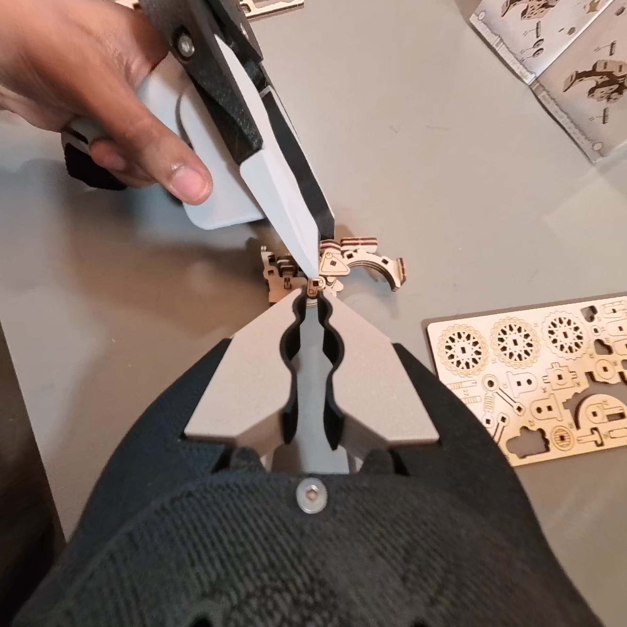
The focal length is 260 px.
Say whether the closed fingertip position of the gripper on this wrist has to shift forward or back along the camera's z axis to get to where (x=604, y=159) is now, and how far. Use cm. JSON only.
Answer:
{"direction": "forward", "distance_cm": 6.4}

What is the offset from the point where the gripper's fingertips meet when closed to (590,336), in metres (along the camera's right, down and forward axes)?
(0.187, 0.030, 0.025)

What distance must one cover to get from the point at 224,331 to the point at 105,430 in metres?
0.09

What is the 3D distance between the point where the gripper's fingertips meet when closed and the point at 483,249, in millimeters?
134

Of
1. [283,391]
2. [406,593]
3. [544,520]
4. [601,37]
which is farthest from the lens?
[601,37]

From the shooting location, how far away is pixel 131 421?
0.499 feet

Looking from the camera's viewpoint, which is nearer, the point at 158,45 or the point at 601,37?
the point at 158,45

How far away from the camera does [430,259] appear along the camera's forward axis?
187mm

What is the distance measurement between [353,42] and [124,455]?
1.085 ft

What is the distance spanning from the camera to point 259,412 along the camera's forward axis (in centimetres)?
6.9

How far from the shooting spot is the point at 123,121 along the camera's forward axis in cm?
10.7

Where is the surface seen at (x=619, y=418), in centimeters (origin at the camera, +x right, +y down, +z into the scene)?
(19.5, 6.6, 16.7)

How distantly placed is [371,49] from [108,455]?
0.36m

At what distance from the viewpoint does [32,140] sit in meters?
0.19

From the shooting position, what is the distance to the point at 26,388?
0.501ft

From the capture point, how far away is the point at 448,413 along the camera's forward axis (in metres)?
0.07

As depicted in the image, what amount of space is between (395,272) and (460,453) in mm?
120

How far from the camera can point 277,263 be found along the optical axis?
16.0 centimetres

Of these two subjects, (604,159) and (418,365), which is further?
(604,159)

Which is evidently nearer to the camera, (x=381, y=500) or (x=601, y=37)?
(x=381, y=500)

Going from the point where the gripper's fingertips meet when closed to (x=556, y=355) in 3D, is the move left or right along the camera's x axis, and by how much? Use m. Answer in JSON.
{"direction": "right", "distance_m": 0.160}

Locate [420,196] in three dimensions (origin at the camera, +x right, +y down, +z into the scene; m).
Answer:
(0.081, -0.089, 0.199)

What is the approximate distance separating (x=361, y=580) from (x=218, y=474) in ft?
0.11

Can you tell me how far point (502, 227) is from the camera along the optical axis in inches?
7.74

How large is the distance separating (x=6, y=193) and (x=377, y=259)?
25.6cm

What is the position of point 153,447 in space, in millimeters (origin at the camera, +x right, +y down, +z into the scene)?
(-37, 31, 61)

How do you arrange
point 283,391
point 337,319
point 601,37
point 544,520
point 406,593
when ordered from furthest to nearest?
point 601,37 → point 544,520 → point 337,319 → point 283,391 → point 406,593
